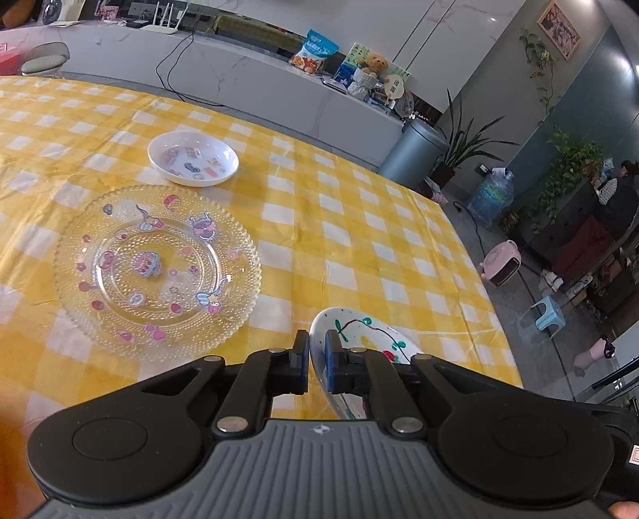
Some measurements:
I want to know how far the spot at (402,132) is from the camera. (Unit: cm)
154 centimeters.
What's the depth to the spot at (546,353) in cm?
135 centimeters.
In three-dimensional space, how far apart are the spot at (402,132) and the spot at (172,62) in cm?
133 centimeters.
How far is the spot at (549,252) from me, looking through this camera in cm?
228 centimeters.
Report the depth value at the spot at (405,223). (Unit: cm)
42 centimeters.
If I'm looking through this camera, how far away is the spot at (556,357) in cm?
141 centimeters.
Could you estimate how far the spot at (172,62) is from the camera in cm?
112 centimeters.
